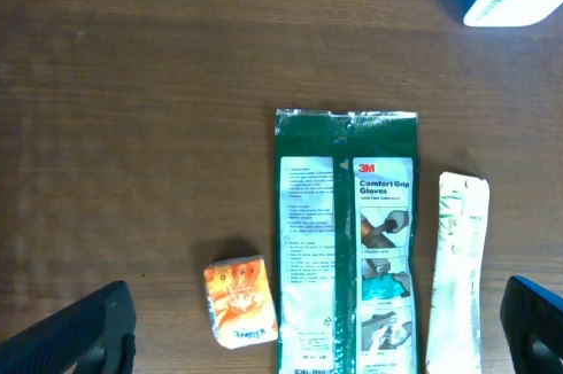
Do you disagree or agree: the gripper isn't to the right of the small orange packet @ column 241, row 309 in the wrist camera image.
disagree
If a cursor moved straight across the picture from right to left, would it pass the dark green packet @ column 346, row 169 before the small orange packet @ column 241, row 309?
yes
